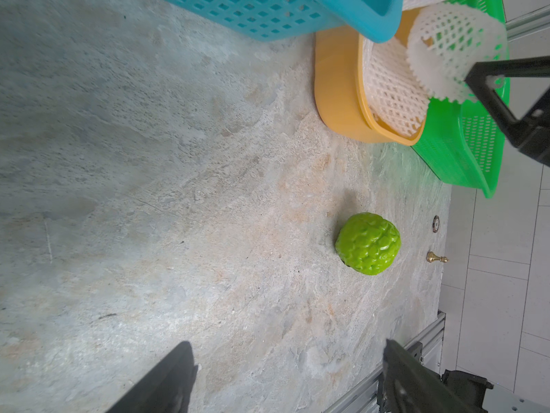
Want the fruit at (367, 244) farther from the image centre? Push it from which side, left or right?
left
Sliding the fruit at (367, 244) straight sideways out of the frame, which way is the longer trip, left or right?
left
